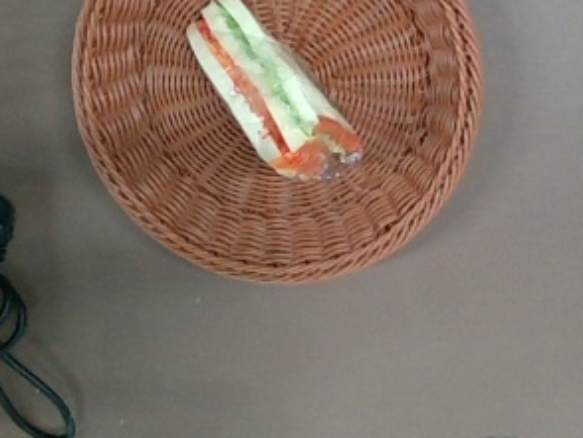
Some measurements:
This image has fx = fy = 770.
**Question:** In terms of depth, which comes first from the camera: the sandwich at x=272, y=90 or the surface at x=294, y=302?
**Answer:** sandwich at x=272, y=90

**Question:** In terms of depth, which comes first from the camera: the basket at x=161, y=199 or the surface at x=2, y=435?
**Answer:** basket at x=161, y=199

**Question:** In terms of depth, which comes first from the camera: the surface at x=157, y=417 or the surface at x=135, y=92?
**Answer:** surface at x=135, y=92

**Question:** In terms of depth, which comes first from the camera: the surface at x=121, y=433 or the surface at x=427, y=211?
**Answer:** surface at x=427, y=211

